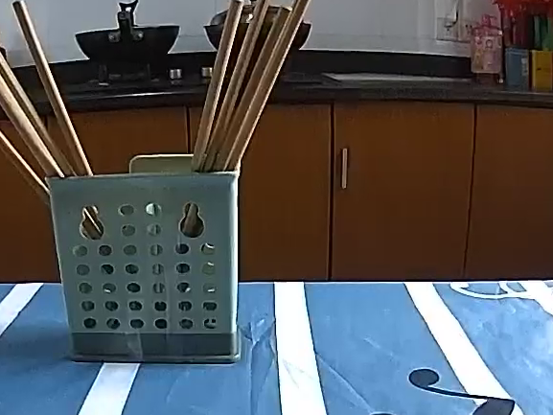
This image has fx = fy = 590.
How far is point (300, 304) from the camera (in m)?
0.53
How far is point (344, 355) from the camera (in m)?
0.44
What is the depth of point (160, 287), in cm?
41.1
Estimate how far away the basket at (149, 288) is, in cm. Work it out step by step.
Actual size ≈ 12.4 cm
Edge pixels: (58, 260), (236, 258)
Apparent size = √((236 − 58)² + (260 − 258)²) = 178 px
Distance from the camera = focal length × actual size ÷ apparent size = 590 × 12.4 ÷ 178 = 41.1 cm
